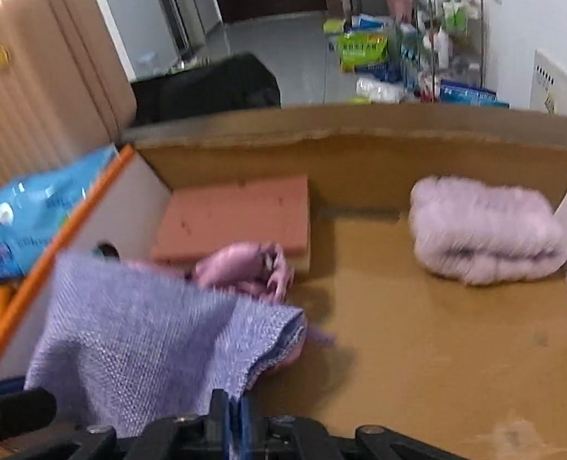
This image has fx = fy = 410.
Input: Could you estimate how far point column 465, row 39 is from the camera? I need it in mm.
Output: 1581
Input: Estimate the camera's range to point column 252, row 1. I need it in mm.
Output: 4014
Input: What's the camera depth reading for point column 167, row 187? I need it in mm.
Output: 314
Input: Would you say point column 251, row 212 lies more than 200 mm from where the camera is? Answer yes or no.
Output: Yes.
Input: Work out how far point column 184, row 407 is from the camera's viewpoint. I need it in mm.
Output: 169
